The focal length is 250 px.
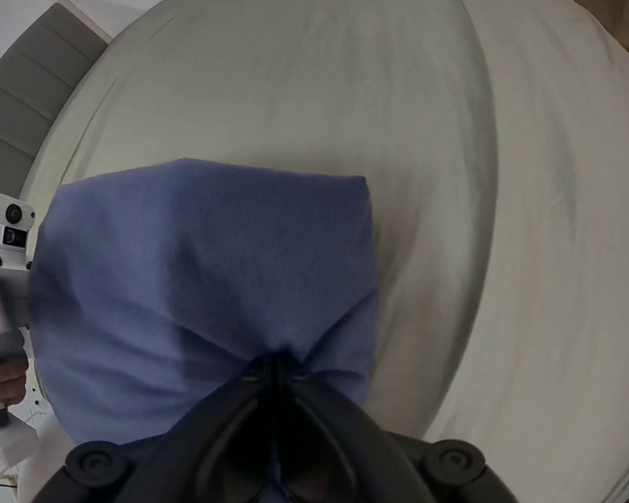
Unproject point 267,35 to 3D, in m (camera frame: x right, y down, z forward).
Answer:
(-0.033, -0.196, 0.171)

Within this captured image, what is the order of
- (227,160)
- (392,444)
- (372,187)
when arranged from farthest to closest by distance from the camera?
(227,160) > (372,187) > (392,444)

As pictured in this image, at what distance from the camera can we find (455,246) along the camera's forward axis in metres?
0.096

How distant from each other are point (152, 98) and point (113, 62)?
44.0 cm

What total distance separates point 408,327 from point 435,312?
1.3 cm

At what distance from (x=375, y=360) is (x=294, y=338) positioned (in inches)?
1.35

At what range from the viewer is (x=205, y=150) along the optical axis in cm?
14.3

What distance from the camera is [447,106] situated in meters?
0.113

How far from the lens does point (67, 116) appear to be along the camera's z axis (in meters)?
0.356

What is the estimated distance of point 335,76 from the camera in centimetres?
13.5

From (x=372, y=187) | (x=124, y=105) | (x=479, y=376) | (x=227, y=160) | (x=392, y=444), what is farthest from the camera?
(x=124, y=105)

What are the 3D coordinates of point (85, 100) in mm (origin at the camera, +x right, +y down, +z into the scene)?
(-475, -340, 323)

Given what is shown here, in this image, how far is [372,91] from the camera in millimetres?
126

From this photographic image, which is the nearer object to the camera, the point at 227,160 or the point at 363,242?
the point at 363,242

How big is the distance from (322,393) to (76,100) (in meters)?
0.818

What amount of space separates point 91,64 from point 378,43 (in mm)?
1145

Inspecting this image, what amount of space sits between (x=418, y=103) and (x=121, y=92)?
37.1cm

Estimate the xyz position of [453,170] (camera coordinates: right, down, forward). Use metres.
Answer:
(0.065, -0.037, 0.104)

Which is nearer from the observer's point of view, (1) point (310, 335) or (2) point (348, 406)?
(2) point (348, 406)

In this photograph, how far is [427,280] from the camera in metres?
0.096

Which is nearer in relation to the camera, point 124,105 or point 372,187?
point 372,187

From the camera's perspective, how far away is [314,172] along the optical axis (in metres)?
0.120

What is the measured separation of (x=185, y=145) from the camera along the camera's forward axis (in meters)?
0.151
